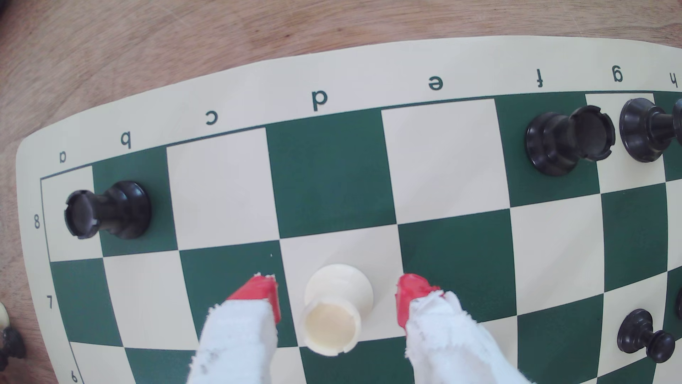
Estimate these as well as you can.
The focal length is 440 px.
- Where along the depth axis is the point at (566, 362), counting from the camera? Give it in cm.
= 13.8
- How much distance separates the camera from the point at (215, 97)? Give it in cm.
= 13.8
- The point at (525, 159) — depth? Give it in cm.
= 13.6
- If I'm looking through this camera, how far away is the point at (350, 69)? Give it in cm.
= 13.7
- How far from the camera would you say the point at (310, 95) is? Give it in cm.
= 13.7
- Give me the depth of the point at (139, 324). Give it in cm.
= 14.2
- What distance is the point at (502, 65) from the camera at? Give it in cm.
= 13.5
- How far are the point at (215, 97) and the point at (502, 65) from each other? Give it in cm.
= 9.7
